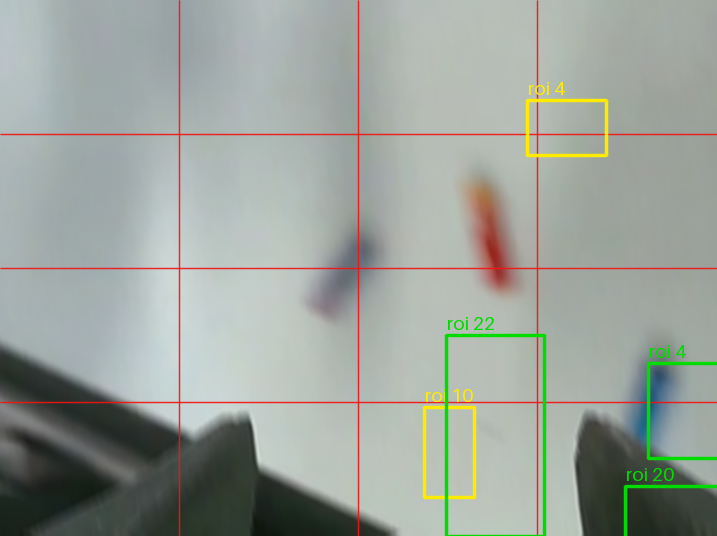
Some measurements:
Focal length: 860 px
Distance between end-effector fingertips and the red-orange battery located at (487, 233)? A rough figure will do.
Approximately 20 cm
